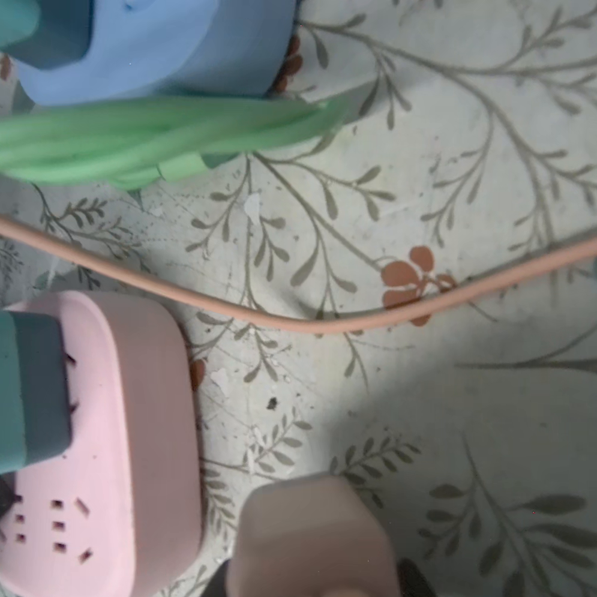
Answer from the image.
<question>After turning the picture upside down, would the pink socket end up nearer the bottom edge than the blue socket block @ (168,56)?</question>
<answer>No</answer>
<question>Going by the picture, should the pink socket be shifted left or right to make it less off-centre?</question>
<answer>Right</answer>
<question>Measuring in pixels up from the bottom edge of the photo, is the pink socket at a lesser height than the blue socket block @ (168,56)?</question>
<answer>Yes</answer>
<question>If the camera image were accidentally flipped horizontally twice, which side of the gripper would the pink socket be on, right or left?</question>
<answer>Left</answer>
